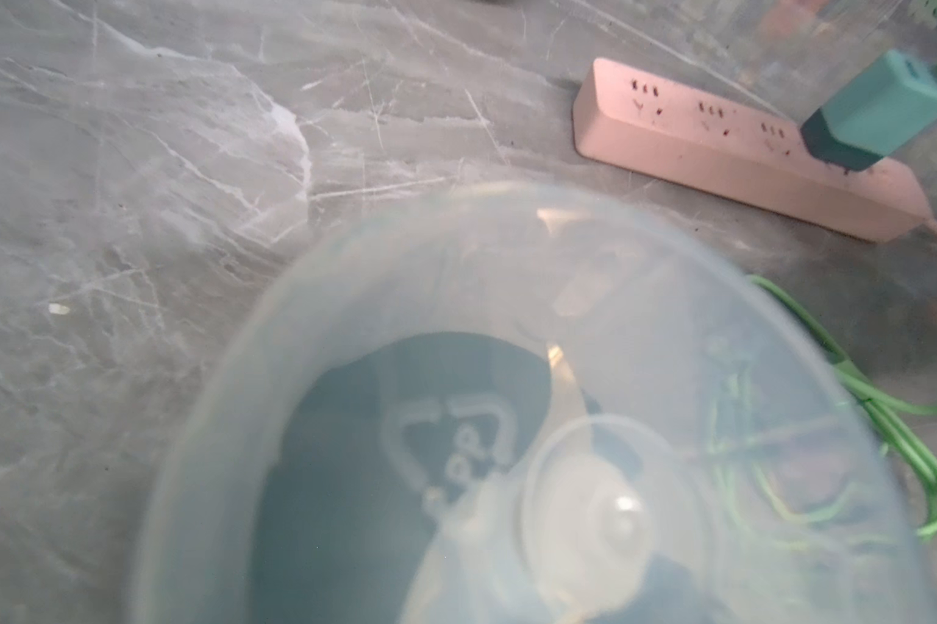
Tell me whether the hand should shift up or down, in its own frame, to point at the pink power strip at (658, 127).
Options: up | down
up
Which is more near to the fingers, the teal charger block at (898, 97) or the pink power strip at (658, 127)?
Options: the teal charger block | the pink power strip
the pink power strip
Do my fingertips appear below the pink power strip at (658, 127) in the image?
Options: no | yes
yes
